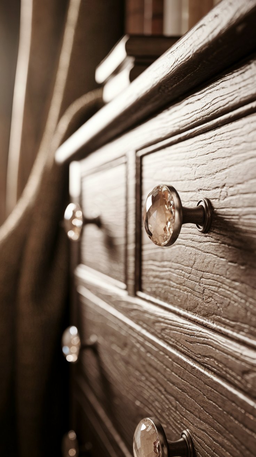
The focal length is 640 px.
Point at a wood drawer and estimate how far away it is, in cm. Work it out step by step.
Pixel: (111, 216)
Edges: (105, 164), (105, 274)
Span in the image = 274 - 164 = 110 px
True span ≈ 10.4 cm
Depth = focal length · true span / span in the image = 640 · 10.4 / 110 = 60.5 cm
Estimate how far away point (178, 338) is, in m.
0.439
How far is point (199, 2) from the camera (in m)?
0.687
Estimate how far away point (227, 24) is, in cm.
36.0
